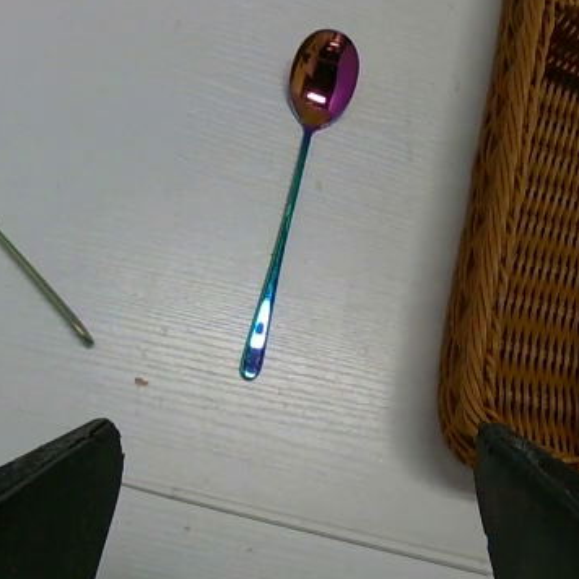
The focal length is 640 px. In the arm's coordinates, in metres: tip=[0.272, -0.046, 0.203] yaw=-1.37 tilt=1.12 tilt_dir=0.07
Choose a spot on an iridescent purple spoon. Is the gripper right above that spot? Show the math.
Iridescent purple spoon: pixel (324, 72)
Spot straight below the gripper: (212, 473)
Offset right in the picture ≈ 0.052 m
Offset up in the picture ≈ 0.229 m
Picture right, in the arm's axes = (cos(yaw), sin(yaw)) = (cos(-1.37), sin(-1.37)) = (0.199, -0.980)
Picture up, in the arm's axes = (-sin(yaw), cos(yaw)) = (0.980, 0.199)
Move = offset right · picture right + offset up · picture up = 0.052 · (0.199, -0.980) + 0.229 · (0.980, 0.199) = (0.235, -0.005) m
New position = tip + move = (0.272, -0.046) + (0.235, -0.005) = (0.507, -0.051) m
Length of the move = √(0.235² + (-0.005)²) = 0.235 m
Lined up (within 0.02 m)? 0.235 ≥ 0.02, so no
